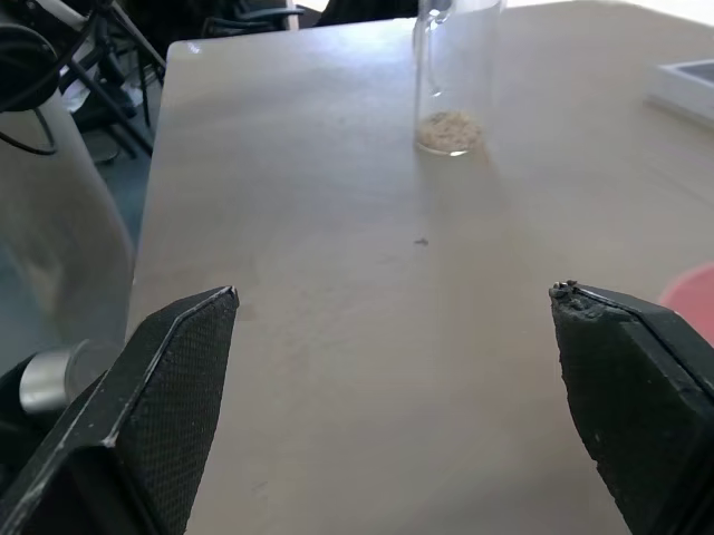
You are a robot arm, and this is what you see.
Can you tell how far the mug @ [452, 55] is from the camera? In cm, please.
34.0 cm.
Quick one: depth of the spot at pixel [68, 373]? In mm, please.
391 mm.
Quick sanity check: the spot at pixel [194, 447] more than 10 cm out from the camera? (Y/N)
N.
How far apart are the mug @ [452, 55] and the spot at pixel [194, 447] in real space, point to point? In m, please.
0.346 m.
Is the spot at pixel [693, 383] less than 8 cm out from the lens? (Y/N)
Y.
